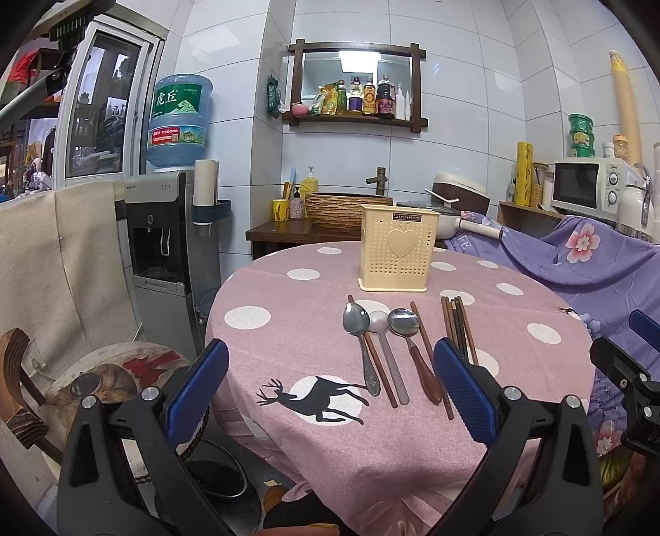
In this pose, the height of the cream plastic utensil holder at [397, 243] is 147 mm.
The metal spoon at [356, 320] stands 25 mm high.
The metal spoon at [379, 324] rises 16 mm from the table.
